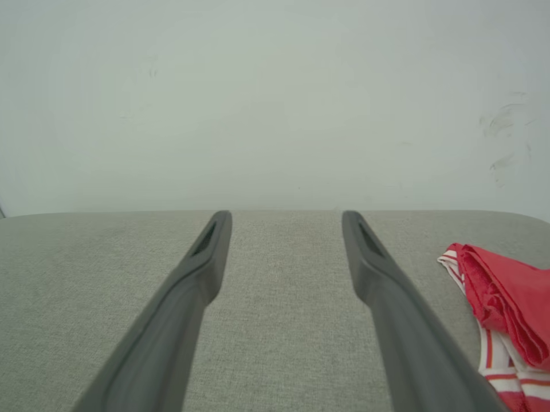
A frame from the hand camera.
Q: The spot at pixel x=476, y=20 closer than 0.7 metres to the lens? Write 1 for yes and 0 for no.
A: 1
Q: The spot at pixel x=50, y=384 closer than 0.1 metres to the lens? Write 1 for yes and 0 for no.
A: 0
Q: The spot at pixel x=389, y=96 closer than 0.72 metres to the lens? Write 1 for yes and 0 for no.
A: 1
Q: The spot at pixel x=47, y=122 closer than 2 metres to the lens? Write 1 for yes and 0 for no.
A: 1
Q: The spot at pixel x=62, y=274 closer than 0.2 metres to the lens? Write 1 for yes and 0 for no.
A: 0
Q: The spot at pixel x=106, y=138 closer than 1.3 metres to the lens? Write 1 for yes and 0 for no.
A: 1
